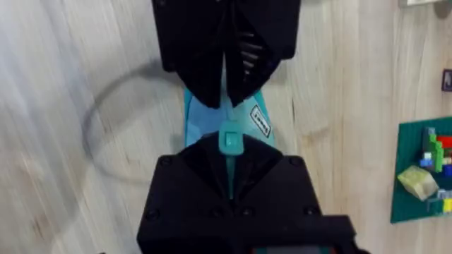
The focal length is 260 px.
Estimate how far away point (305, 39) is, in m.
0.304
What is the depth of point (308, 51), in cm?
30.8
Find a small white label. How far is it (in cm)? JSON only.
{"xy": [258, 117], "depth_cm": 23.1}
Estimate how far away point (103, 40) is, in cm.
27.3
